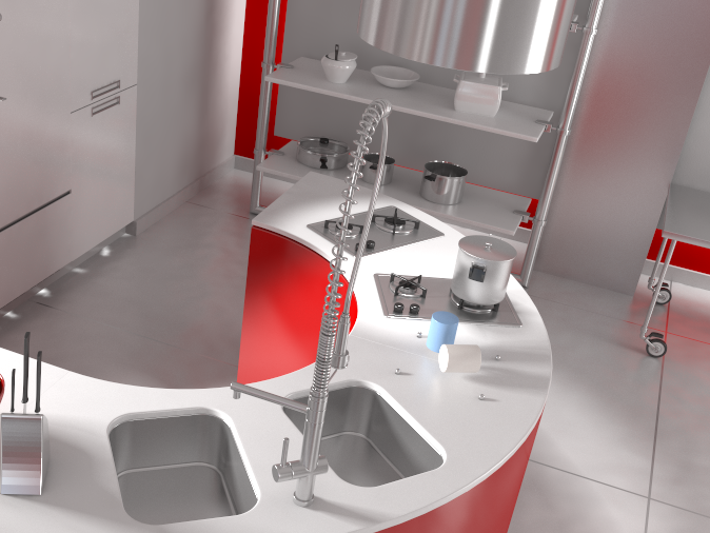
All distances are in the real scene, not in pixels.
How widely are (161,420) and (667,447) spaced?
101 inches

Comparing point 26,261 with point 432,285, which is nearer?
point 432,285

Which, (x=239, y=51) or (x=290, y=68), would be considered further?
(x=239, y=51)

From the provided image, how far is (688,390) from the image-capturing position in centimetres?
455

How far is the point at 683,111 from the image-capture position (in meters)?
4.93

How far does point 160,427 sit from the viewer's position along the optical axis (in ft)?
7.79

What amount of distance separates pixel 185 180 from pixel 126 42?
1.21m

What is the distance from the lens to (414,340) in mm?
2852

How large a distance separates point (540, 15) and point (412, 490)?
1385mm

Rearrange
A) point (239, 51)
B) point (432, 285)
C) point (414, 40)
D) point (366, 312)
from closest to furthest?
point (414, 40) < point (366, 312) < point (432, 285) < point (239, 51)

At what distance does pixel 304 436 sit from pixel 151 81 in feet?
11.0

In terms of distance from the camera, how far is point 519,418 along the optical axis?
8.39ft

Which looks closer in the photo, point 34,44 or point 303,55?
point 34,44

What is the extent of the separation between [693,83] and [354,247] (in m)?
2.41

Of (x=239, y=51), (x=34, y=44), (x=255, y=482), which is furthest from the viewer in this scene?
(x=239, y=51)

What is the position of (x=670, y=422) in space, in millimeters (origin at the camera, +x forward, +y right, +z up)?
(4269, 1422, -708)

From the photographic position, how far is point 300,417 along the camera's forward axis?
257 centimetres

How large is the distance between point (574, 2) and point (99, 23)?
2.40 m

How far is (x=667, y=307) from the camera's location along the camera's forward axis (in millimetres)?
5326

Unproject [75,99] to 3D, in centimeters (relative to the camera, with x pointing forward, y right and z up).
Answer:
(431, -129, 77)

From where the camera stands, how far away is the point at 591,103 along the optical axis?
5057mm

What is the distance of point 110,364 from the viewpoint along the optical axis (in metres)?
4.04

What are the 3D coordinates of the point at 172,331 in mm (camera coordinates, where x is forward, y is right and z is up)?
(4358, -862, -305)
